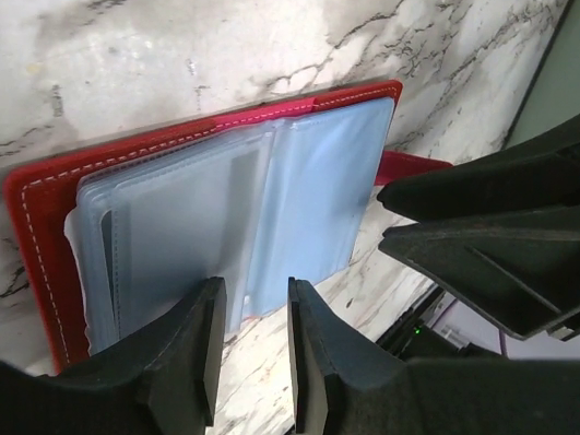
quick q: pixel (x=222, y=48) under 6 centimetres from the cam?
no
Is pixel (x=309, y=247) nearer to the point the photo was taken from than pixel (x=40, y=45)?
no
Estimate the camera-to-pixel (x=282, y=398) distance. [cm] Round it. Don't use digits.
thirty-two centimetres
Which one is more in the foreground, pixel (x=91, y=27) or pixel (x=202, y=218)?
pixel (x=91, y=27)
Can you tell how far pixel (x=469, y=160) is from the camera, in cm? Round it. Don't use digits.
thirty-eight centimetres
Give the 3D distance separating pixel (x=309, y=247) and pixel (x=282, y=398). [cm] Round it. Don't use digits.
seventeen centimetres
